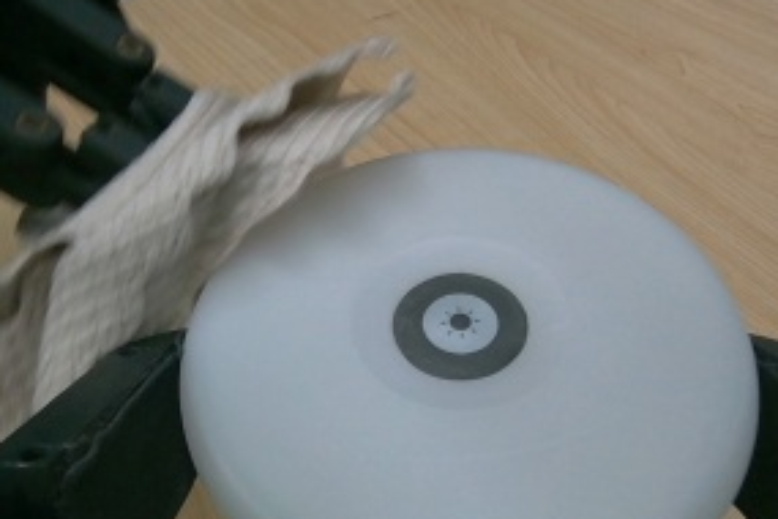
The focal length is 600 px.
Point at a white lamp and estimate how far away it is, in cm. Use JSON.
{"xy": [470, 394], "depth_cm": 7.0}
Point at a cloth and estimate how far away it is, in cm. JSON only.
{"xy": [102, 285], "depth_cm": 10.3}
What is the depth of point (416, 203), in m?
0.087
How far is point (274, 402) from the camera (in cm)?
7.0
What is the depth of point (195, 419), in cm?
7.2
